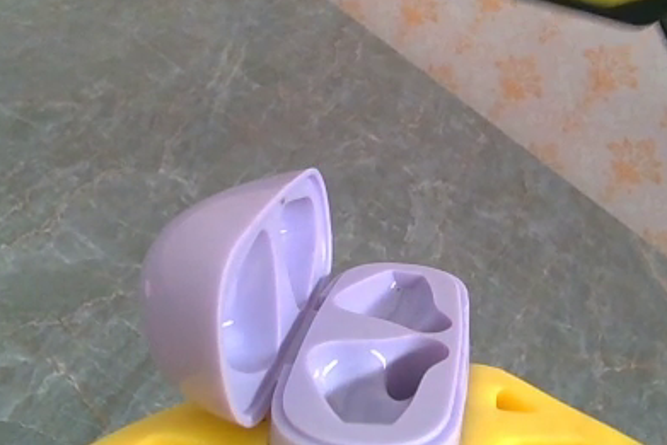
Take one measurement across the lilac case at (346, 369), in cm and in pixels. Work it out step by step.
Physical span ≈ 3.4 cm
Endpoints: (162, 369), (468, 369)
Apparent span = 468 - 162 = 306 px
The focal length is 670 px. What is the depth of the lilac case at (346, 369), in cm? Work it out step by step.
Distance from the camera = focal length · physical span / apparent span = 670 · 3.4 / 306 = 7.4 cm
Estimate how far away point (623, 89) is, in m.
0.64
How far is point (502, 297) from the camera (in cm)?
45.4
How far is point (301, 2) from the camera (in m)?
0.70
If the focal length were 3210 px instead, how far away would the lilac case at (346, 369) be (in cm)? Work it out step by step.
Distance from the camera = focal length · physical span / apparent span = 3210 · 3.4 / 306 = 35.7 cm
